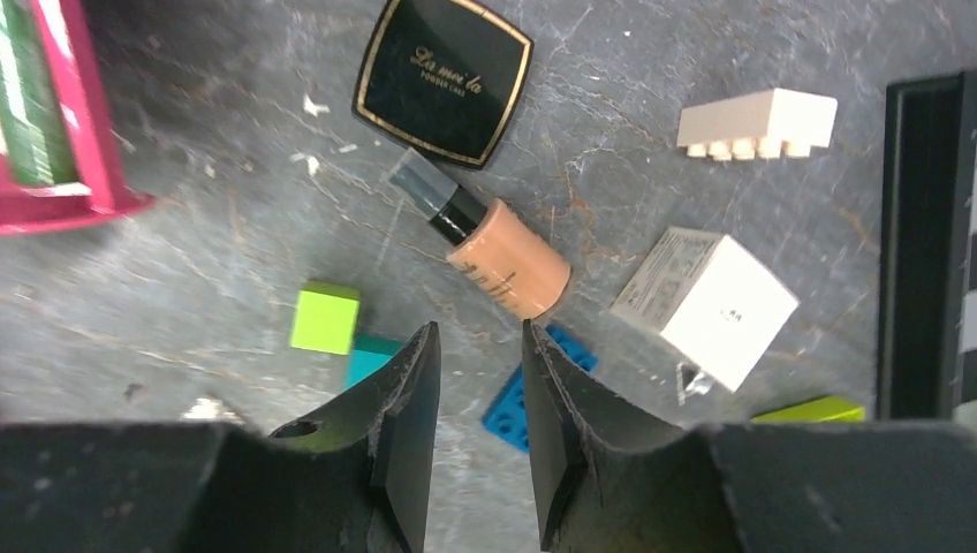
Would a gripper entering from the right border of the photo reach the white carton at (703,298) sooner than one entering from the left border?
Yes.
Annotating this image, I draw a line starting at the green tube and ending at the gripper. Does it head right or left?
Right.
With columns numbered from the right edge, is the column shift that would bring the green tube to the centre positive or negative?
Negative.
